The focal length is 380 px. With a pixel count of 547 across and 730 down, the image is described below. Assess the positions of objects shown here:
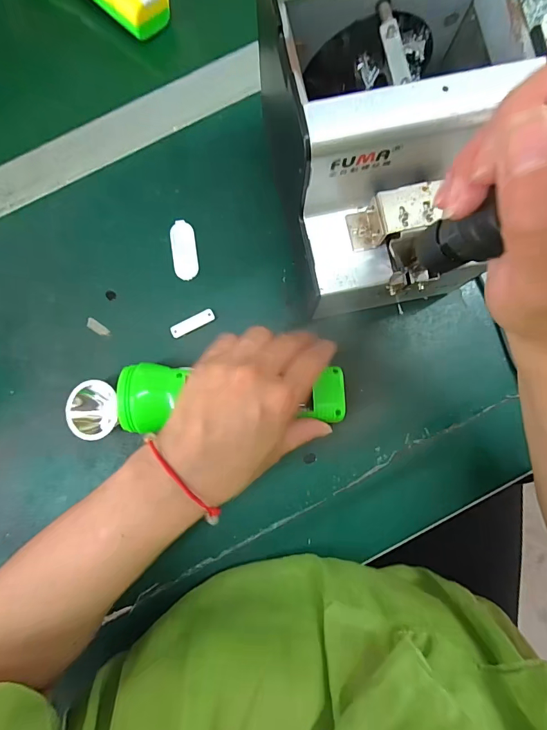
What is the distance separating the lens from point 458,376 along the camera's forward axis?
1.051 feet

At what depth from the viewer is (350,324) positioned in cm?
32.4

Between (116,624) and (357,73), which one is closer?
(357,73)

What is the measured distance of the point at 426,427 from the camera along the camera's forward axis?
0.319 meters

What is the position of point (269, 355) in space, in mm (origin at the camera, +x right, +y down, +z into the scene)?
(-3, -6, 237)

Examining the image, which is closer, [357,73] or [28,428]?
[357,73]

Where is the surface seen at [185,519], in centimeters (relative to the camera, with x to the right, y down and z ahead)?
(-4.8, 8.5, 21.1)

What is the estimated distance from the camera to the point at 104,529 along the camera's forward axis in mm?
207

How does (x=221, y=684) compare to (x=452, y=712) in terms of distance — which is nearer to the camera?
(x=452, y=712)

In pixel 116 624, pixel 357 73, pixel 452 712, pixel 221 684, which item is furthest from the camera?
pixel 116 624

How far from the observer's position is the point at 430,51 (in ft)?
0.816

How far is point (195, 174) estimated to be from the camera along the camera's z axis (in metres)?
0.340

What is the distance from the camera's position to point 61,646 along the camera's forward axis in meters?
0.223

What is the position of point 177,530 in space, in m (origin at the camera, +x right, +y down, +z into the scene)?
(-0.053, 0.092, 0.213)

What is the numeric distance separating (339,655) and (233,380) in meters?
0.170

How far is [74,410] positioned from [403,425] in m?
0.263

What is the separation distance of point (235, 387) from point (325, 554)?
17.5cm

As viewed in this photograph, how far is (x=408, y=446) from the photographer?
1.040 feet

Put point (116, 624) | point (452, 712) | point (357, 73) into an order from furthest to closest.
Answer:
point (116, 624) → point (357, 73) → point (452, 712)

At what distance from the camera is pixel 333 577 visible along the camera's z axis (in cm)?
27.2

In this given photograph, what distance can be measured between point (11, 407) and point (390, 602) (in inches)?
12.87

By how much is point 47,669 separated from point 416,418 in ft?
0.980

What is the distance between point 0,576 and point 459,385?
0.350m
